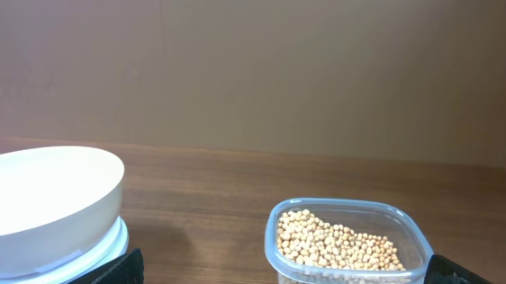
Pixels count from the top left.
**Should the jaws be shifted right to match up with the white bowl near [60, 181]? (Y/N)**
N.

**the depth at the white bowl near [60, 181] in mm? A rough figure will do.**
346 mm.

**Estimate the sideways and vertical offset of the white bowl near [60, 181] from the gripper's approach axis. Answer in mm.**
Left by 270 mm / down by 94 mm.

